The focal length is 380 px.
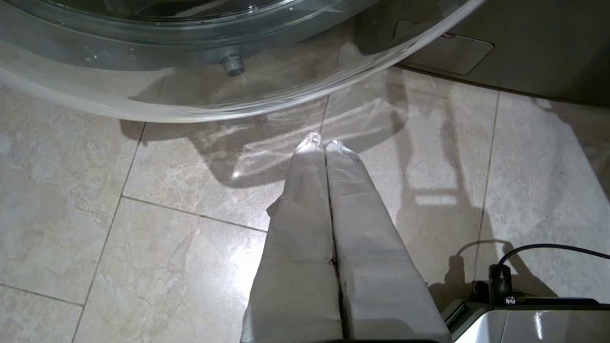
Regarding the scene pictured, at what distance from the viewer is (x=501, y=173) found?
746mm

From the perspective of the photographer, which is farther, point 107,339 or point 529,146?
point 529,146

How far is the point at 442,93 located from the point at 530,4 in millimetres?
251

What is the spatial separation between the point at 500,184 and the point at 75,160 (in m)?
0.830

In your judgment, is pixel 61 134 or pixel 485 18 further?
pixel 61 134

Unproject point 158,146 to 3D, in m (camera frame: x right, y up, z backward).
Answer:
(-0.290, 0.048, -0.727)

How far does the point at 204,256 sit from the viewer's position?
0.684 meters

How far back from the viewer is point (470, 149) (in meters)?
0.754

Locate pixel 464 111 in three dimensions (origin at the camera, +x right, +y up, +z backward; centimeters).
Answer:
(31.8, 11.9, -77.1)

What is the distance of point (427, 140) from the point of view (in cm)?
75.5

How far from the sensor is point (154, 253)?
680 millimetres

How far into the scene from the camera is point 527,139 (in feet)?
2.504

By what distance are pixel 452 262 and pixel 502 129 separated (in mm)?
286

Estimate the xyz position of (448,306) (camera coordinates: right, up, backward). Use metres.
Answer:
(0.252, -0.240, -0.669)

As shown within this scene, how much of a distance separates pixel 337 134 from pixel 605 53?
449 mm

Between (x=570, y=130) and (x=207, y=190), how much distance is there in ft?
2.393

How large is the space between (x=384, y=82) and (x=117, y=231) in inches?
23.57

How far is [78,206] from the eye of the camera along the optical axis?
69.5 centimetres

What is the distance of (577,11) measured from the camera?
54.0 centimetres

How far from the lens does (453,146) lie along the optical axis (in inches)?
29.69
